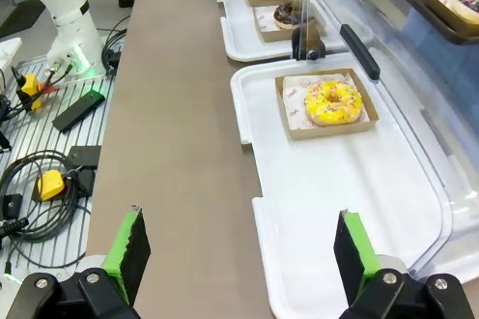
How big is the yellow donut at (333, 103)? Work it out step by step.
Real size: about 9.3 cm
Opposite edges: (305, 106), (362, 99)
Apparent size = sqrt((362 - 305)^2 + (106 - 99)^2) = 57 px
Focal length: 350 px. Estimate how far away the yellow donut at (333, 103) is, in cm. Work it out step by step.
Depth = focal length * real size / apparent size = 350 * 9.3 / 57 = 57.1 cm
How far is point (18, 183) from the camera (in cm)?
73.0
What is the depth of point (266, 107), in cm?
58.5
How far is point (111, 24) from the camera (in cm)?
258.3
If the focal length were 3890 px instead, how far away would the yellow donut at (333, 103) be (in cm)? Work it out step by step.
Depth = focal length * real size / apparent size = 3890 * 9.3 / 57 = 634.7 cm
